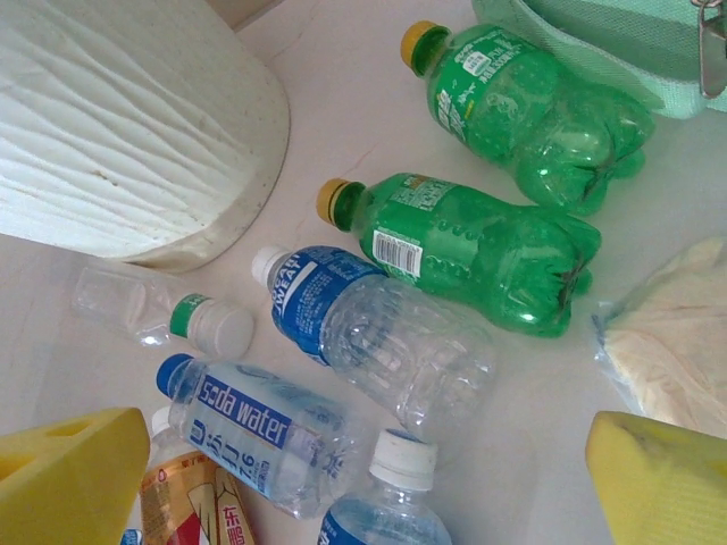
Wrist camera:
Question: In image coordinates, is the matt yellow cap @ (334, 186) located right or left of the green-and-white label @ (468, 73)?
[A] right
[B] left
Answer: B

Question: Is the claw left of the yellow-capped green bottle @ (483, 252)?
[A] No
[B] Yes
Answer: B

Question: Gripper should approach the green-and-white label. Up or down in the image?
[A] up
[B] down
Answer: A

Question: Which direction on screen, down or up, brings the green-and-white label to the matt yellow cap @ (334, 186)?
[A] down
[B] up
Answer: A

